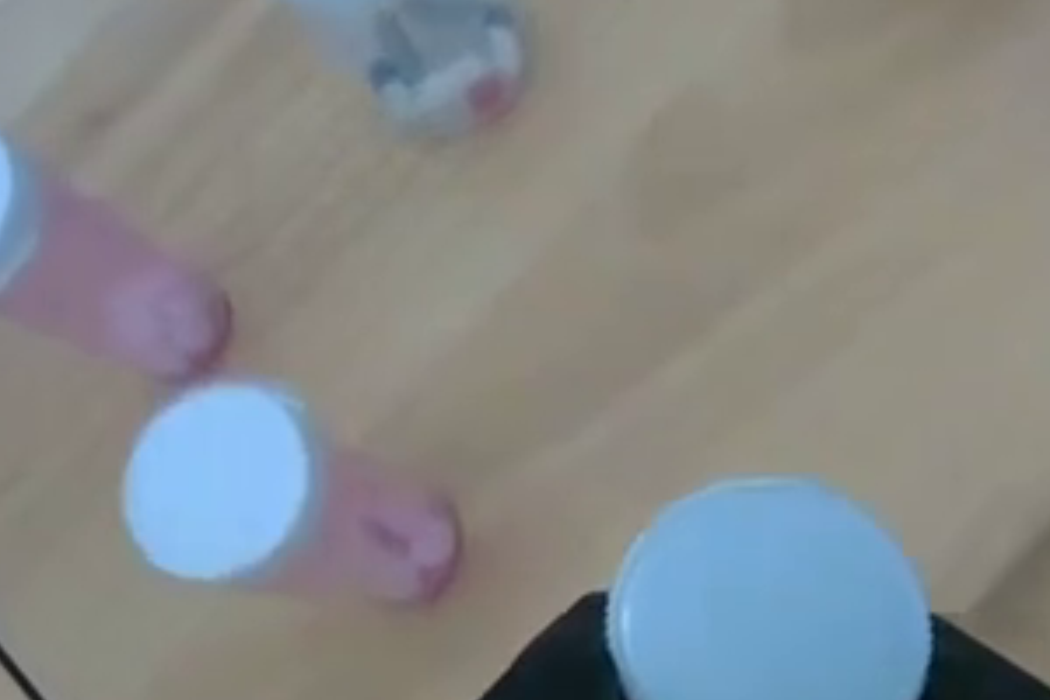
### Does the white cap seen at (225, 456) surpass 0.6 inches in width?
Yes.

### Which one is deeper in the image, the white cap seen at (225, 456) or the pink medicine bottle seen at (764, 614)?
The white cap.

